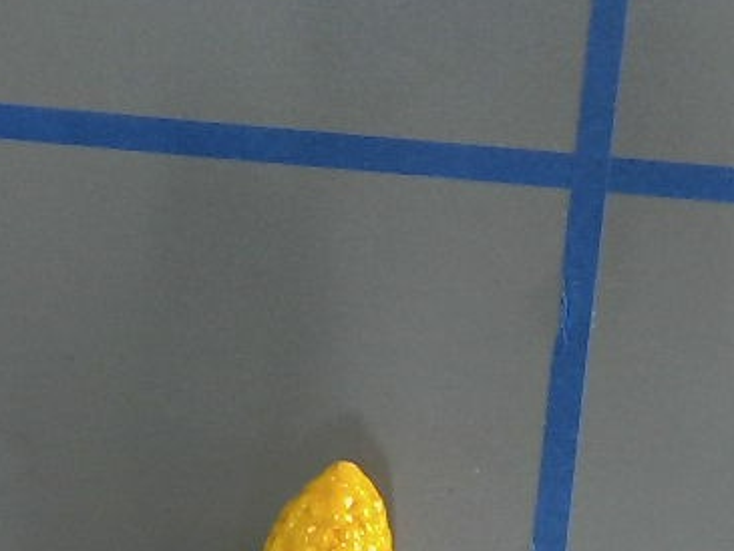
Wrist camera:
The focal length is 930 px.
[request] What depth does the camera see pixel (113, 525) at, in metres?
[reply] Approximately 0.268 metres
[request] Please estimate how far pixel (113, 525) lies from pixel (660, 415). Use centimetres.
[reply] Approximately 16.2 centimetres
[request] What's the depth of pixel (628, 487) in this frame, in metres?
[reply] Approximately 0.265 metres
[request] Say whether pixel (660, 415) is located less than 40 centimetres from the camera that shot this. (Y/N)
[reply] Y
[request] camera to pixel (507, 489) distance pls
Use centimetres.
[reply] Approximately 26.6 centimetres
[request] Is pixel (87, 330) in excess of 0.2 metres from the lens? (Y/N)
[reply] Y
